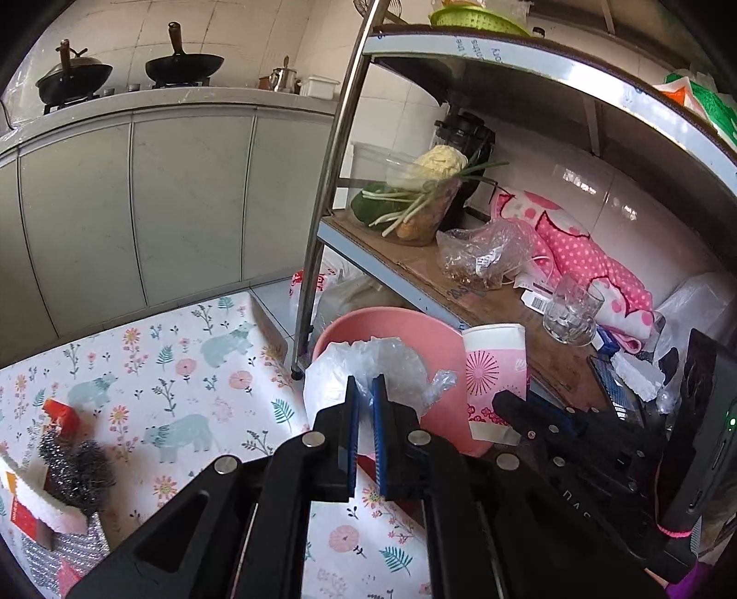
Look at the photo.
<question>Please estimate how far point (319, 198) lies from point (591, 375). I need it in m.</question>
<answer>0.573 m</answer>
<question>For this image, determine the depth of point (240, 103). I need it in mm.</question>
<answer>611 mm</answer>
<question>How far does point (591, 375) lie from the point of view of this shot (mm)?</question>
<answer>320 mm</answer>
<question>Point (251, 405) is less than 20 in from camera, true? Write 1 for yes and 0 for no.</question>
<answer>1</answer>
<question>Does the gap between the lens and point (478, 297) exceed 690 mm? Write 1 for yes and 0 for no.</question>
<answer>0</answer>
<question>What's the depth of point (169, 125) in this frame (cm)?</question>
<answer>50.9 cm</answer>
